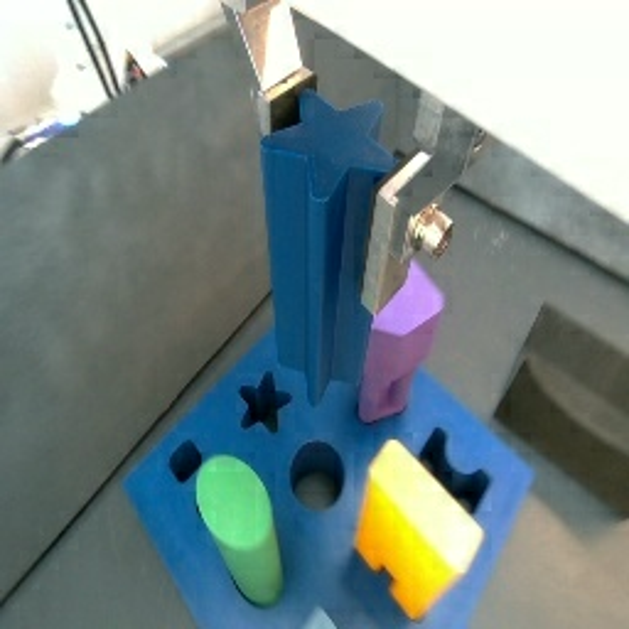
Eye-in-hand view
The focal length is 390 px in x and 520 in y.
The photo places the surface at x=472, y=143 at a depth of 96 millimetres.
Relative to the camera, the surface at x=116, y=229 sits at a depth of 351 millimetres.
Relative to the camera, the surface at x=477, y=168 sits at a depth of 526 millimetres.
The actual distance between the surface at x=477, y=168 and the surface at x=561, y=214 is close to 113 millimetres.
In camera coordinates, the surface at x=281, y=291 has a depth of 159 millimetres.
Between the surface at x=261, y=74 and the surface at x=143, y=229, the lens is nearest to the surface at x=261, y=74.
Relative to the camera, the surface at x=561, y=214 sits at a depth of 477 millimetres.
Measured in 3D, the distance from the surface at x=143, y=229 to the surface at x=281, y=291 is 258 millimetres.
